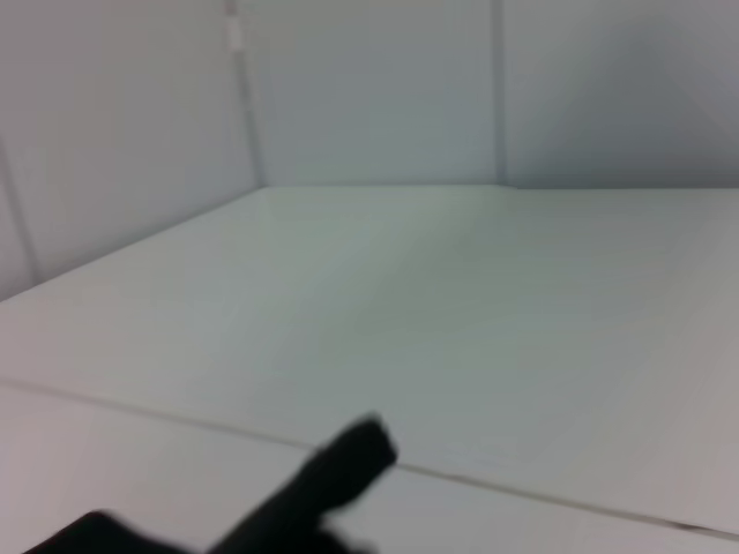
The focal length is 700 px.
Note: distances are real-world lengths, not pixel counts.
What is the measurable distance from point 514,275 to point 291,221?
1.292 ft

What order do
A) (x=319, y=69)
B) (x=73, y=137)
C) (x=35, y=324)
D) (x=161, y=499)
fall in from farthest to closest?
(x=319, y=69), (x=73, y=137), (x=35, y=324), (x=161, y=499)

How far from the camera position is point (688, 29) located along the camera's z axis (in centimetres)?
73.4

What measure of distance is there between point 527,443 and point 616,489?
5.8 cm

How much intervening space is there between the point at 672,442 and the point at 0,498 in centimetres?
38.1

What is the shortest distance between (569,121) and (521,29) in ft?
0.398

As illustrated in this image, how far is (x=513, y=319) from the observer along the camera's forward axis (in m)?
0.544

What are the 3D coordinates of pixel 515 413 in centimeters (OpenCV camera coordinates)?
(8.3, 8.1, 41.8)

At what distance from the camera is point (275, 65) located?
101.1 centimetres

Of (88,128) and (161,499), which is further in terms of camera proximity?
(88,128)

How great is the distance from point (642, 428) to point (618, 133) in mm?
511

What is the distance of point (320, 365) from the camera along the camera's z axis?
0.518 metres

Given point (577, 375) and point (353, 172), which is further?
point (353, 172)

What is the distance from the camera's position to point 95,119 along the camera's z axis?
862mm

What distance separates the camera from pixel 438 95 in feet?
2.967

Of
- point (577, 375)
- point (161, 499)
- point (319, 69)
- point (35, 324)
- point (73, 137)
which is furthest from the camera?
point (319, 69)

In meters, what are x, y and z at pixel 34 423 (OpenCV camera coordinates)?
(-0.242, 0.102, 0.499)

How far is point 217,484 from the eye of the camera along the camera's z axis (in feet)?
1.303

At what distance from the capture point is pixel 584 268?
622mm

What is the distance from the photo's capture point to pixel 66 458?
448 millimetres

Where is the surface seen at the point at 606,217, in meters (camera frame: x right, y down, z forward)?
(0.245, -0.065, 0.748)

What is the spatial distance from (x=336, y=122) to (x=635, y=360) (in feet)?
2.134

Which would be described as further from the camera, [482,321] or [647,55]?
[647,55]
